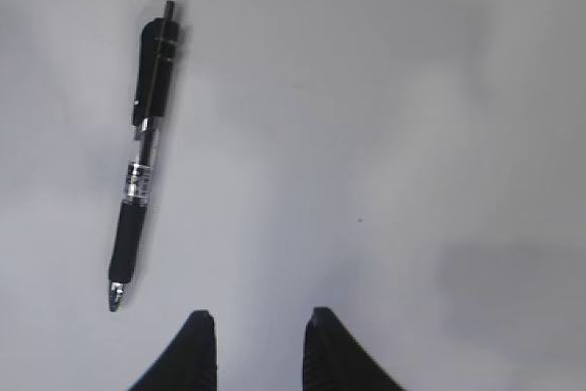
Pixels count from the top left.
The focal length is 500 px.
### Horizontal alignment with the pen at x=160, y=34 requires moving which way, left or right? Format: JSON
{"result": "left"}

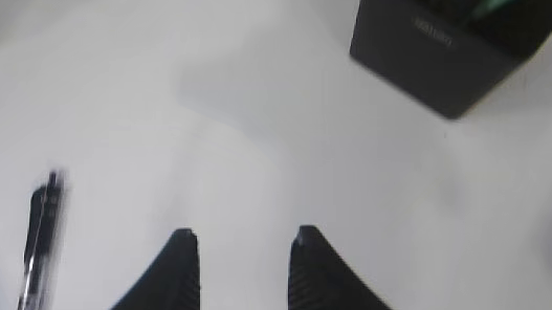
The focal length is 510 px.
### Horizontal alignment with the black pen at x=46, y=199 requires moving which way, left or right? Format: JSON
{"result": "left"}

